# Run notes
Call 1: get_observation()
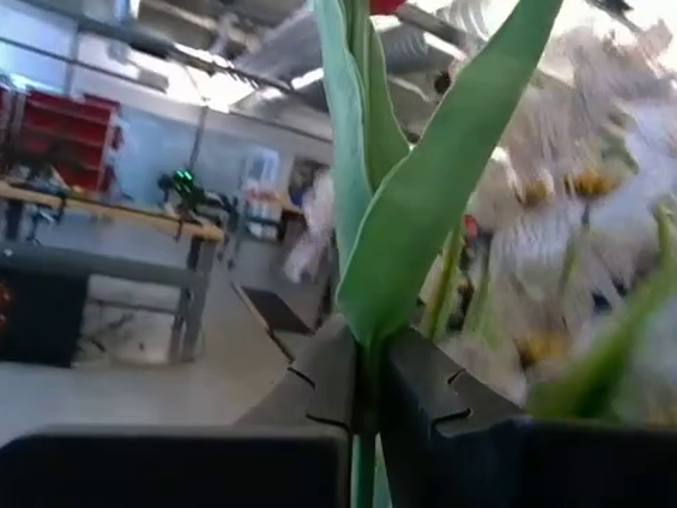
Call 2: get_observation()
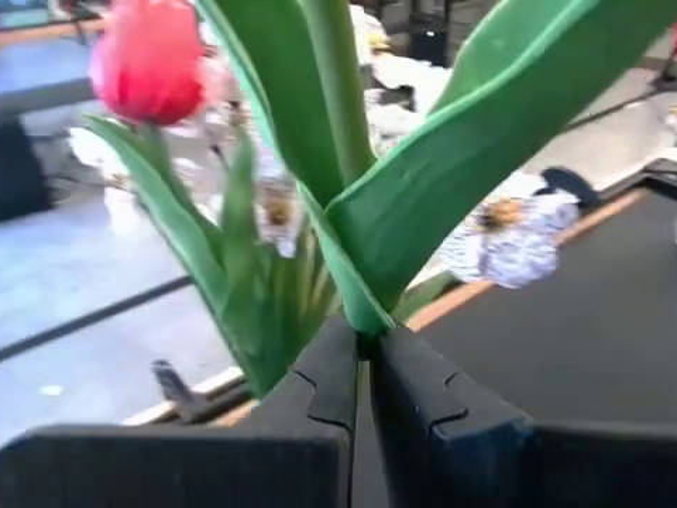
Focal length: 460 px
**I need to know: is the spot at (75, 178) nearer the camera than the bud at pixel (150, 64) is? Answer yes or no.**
No.

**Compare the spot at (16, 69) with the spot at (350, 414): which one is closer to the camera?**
spot at (350, 414)

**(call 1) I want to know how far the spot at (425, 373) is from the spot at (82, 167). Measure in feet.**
11.1

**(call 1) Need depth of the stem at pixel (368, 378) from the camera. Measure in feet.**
0.3

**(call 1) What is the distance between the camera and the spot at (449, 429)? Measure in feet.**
0.2

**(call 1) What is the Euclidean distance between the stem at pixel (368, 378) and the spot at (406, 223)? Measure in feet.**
0.1

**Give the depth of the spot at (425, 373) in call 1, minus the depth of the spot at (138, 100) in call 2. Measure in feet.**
-0.3

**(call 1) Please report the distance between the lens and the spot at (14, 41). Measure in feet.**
10.7

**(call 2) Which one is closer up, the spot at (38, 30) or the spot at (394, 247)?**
spot at (394, 247)

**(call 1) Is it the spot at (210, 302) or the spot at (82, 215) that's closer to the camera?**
spot at (82, 215)

